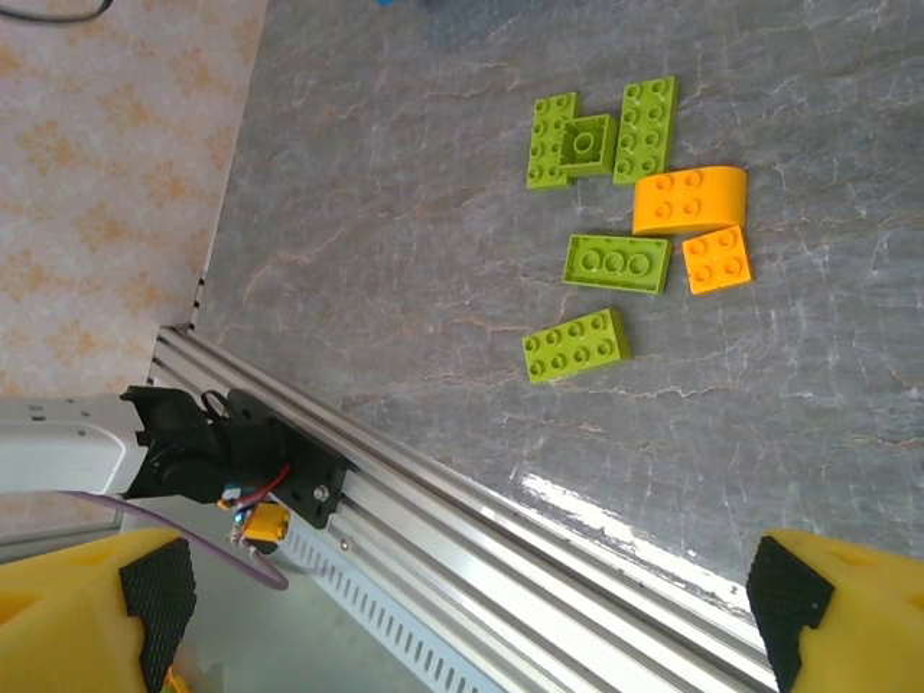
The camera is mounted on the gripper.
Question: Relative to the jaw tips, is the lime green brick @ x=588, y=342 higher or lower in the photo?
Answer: In the photo, the lime green brick @ x=588, y=342 appears higher than the jaw tips.

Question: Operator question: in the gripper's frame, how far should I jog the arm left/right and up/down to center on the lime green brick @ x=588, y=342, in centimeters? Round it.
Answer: Move the gripper 7 centimeters right and 8 centimeters down.

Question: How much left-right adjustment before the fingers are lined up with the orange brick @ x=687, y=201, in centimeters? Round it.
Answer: Roughly 12 centimeters right.

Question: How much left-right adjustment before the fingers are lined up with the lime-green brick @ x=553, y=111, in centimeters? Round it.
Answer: Roughly 6 centimeters right.

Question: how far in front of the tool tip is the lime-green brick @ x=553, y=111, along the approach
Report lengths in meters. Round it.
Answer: 0.35 meters ahead.

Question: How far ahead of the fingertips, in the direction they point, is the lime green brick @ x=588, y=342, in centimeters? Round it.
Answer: The lime green brick @ x=588, y=342: 24 centimeters.

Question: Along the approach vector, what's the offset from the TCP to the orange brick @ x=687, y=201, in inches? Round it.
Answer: 10 inches or so.

